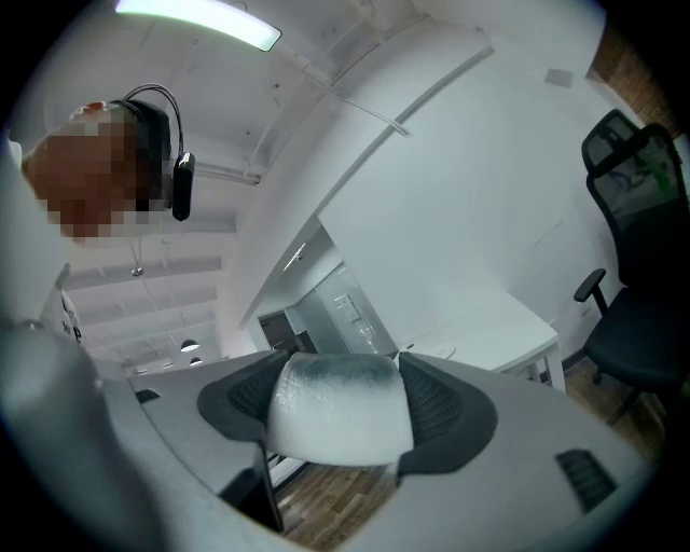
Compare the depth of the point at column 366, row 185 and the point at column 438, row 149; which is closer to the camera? the point at column 438, row 149
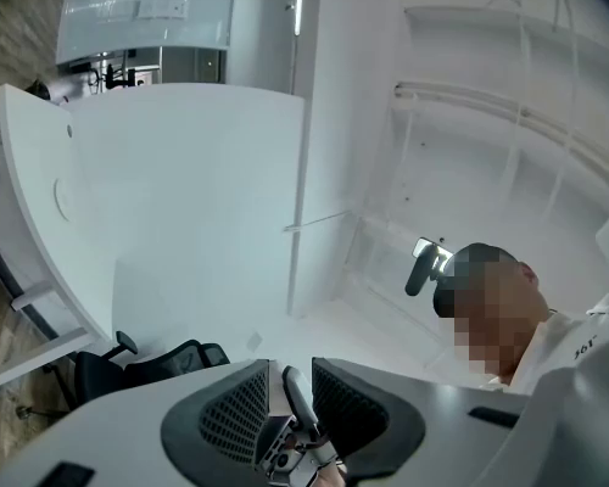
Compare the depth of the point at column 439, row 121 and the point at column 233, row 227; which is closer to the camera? the point at column 233, row 227
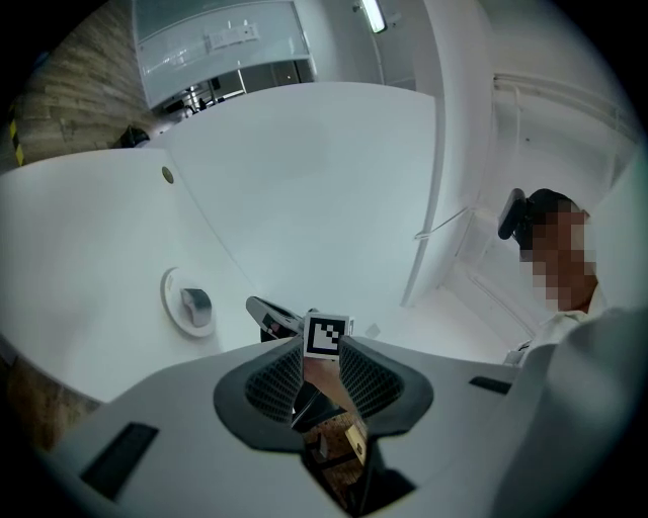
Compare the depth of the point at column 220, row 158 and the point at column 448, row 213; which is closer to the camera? the point at column 220, row 158
